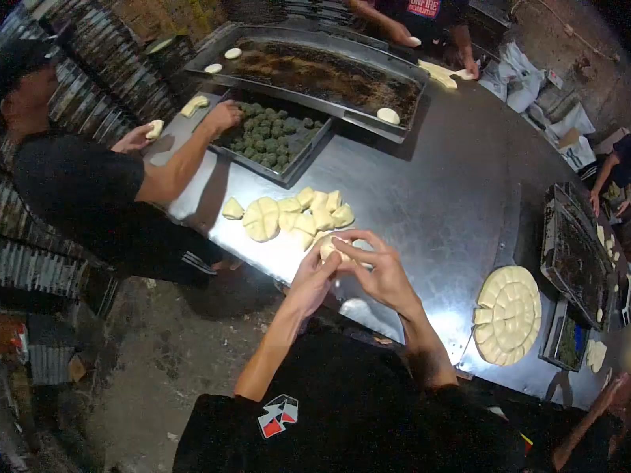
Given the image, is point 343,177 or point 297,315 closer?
point 297,315

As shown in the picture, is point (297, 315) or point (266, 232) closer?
point (297, 315)

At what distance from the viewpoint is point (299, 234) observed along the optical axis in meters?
0.61

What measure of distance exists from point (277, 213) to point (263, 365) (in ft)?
1.21

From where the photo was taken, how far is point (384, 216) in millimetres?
628

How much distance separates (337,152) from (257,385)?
0.63 metres

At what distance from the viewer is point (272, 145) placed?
2.198 feet

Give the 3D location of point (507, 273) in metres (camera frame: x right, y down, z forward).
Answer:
(0.574, 0.105, 0.552)

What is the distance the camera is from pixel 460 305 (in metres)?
0.57

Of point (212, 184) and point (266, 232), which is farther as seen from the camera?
point (212, 184)

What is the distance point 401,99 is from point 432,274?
55.3 cm

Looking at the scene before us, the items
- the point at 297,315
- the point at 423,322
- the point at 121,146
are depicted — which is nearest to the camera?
the point at 423,322

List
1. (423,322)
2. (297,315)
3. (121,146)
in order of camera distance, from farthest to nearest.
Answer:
1. (121,146)
2. (297,315)
3. (423,322)

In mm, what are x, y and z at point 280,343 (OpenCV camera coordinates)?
(-58, 181, 380)

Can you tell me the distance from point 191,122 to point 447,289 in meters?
1.01

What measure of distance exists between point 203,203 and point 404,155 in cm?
60.6

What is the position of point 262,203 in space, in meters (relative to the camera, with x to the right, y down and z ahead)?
(-0.138, -0.087, 0.621)

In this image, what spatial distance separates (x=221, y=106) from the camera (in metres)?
0.57

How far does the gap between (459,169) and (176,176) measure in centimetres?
79.4

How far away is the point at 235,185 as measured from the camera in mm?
652

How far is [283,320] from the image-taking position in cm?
38.1

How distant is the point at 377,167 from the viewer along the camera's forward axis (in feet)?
2.19

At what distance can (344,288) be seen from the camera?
59.0 centimetres
